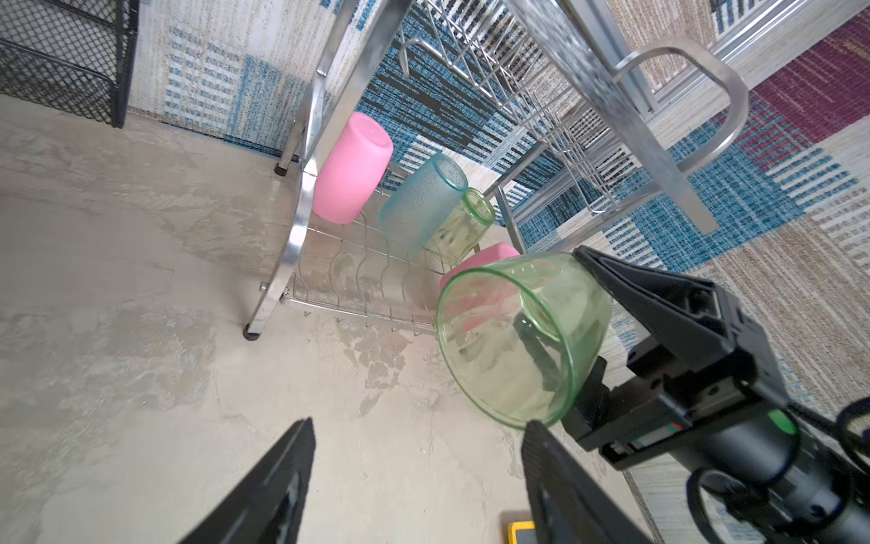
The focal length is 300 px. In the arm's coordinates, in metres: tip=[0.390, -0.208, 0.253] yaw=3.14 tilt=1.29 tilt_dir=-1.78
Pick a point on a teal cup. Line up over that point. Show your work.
Teal cup: at (418, 202)
Where the gripper would land: (233, 518)
Error right in the picture ~ 0.079 m
Error up in the picture ~ 0.284 m
Picture right, in the arm's axes = (cos(yaw), sin(yaw)) = (cos(3.14), sin(3.14)) = (-1.000, 0.002)
Picture up, in the arm's axes = (-sin(yaw), cos(yaw)) = (-0.002, -1.000)
Move = error right * picture right + error up * picture up = 0.079 * (-1.000, 0.002) + 0.284 * (-0.002, -1.000) = (-0.080, -0.284) m
New position = tip + move = (0.390, -0.208) + (-0.080, -0.284) = (0.310, -0.492) m
Distance to move = sqrt((-0.080)**2 + (-0.284)**2) = 0.295 m
Lined up to begin with (within 0.02 m)? 0.295 >= 0.02, so no
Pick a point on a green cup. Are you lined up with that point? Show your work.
Green cup: at (464, 226)
Where the gripper would land: (233, 518)
Error right in the picture ~ 0.163 m
Error up in the picture ~ 0.303 m
Picture right, in the arm's axes = (cos(yaw), sin(yaw)) = (cos(3.14), sin(3.14)) = (-1.000, 0.002)
Picture up, in the arm's axes = (-sin(yaw), cos(yaw)) = (-0.002, -1.000)
Move = error right * picture right + error up * picture up = 0.163 * (-1.000, 0.002) + 0.303 * (-0.002, -1.000) = (-0.164, -0.303) m
New position = tip + move = (0.390, -0.208) + (-0.164, -0.303) = (0.226, -0.511) m
Distance to move = sqrt((-0.164)**2 + (-0.303)**2) = 0.345 m
Lined up (within 0.02 m)? 0.345 >= 0.02, so no
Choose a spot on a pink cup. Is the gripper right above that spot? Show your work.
Pink cup: at (351, 167)
Where the gripper would land: (233, 518)
Error right in the picture ~ -0.014 m (as if seen from straight overhead; perspective puts the point's pixel right of the landing spot)
Error up in the picture ~ 0.264 m
Picture right, in the arm's axes = (cos(yaw), sin(yaw)) = (cos(3.14), sin(3.14)) = (-1.000, 0.002)
Picture up, in the arm's axes = (-sin(yaw), cos(yaw)) = (-0.002, -1.000)
Move = error right * picture right + error up * picture up = -0.014 * (-1.000, 0.002) + 0.264 * (-0.002, -1.000) = (0.013, -0.264) m
New position = tip + move = (0.390, -0.208) + (0.013, -0.264) = (0.403, -0.472) m
Distance to move = sqrt(0.013**2 + (-0.264)**2) = 0.264 m
Lined up (within 0.02 m)? 0.264 >= 0.02, so no
